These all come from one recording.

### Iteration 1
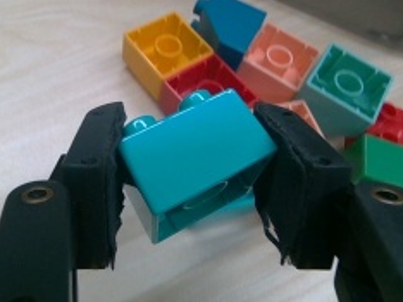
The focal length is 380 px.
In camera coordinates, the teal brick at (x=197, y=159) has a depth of 0.089 m.

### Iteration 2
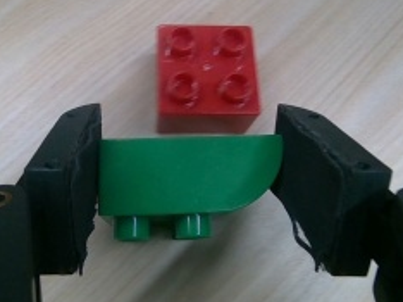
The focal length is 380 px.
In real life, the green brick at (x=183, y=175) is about 0.041 m long.
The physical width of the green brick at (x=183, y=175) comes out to 0.024 m.
